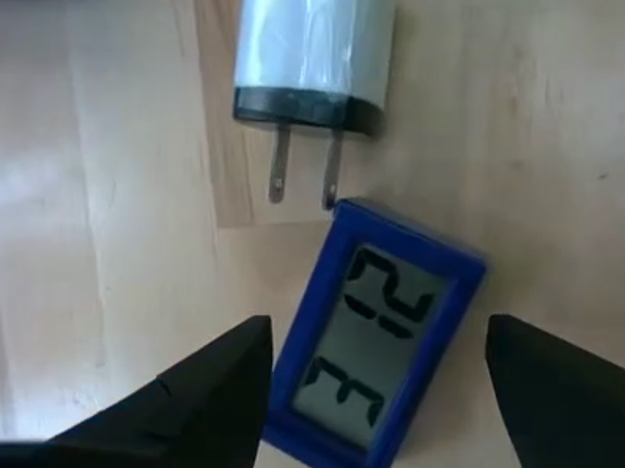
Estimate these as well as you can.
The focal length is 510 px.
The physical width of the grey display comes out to 0.8 inches.
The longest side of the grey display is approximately 1.6 inches.
